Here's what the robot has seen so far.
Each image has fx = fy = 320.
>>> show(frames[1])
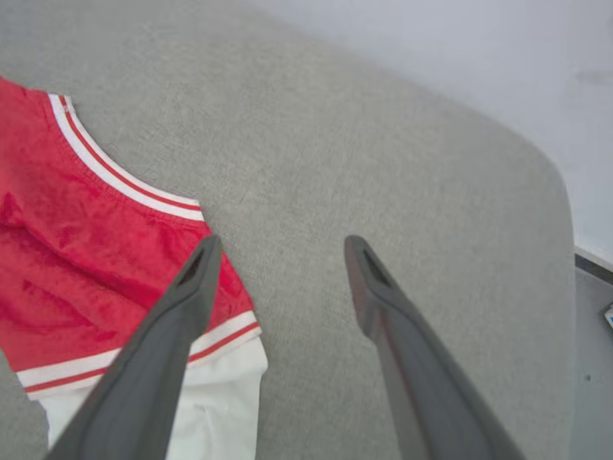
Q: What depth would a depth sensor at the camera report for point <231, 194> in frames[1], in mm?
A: About 245 mm from the camera.
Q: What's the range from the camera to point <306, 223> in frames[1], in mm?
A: Close to 256 mm.
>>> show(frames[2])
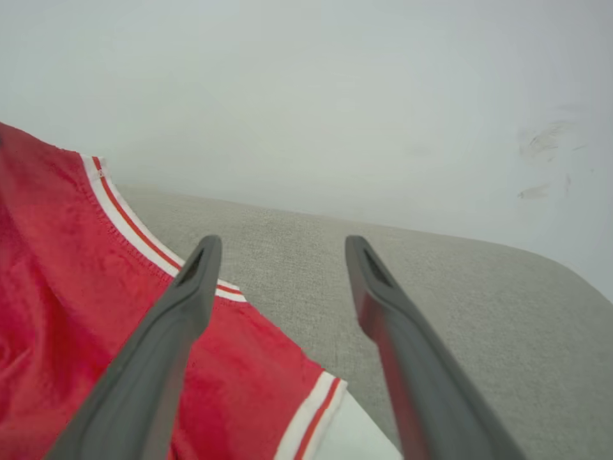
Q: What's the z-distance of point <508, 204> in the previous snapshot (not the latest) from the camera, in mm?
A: 333 mm from the camera.
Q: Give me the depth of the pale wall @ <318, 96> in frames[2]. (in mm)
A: Around 509 mm.
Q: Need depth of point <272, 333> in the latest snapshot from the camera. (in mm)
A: It's roughly 227 mm from the lens.
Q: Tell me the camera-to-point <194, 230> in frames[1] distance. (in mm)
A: About 220 mm.
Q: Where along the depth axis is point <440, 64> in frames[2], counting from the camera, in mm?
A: Around 481 mm.
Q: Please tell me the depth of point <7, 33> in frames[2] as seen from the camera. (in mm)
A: Estimated at 472 mm.
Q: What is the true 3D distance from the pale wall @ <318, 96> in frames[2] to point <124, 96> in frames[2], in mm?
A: They're about 344 mm apart.
